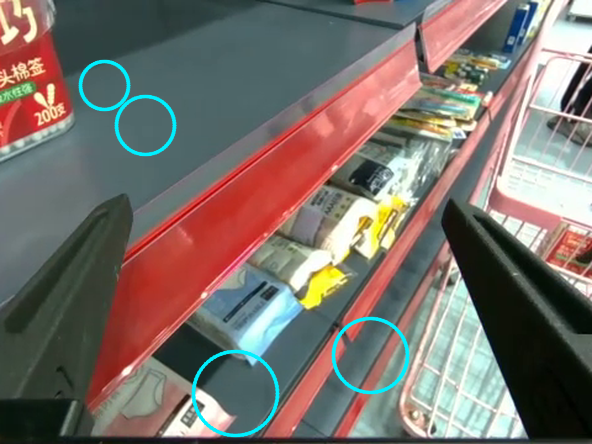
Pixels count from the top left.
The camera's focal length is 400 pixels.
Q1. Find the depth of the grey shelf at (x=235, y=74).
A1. Approximately 10.0 inches.

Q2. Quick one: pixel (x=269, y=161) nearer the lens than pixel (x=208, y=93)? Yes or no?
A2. Yes.

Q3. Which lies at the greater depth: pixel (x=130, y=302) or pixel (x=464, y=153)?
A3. Pixel (x=464, y=153).

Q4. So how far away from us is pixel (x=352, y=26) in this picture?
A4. Approximately 13.0 inches.

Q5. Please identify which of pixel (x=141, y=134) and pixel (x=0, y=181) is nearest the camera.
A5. Pixel (x=0, y=181).

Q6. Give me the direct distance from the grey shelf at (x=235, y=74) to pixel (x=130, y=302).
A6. Approximately 6.5 inches.

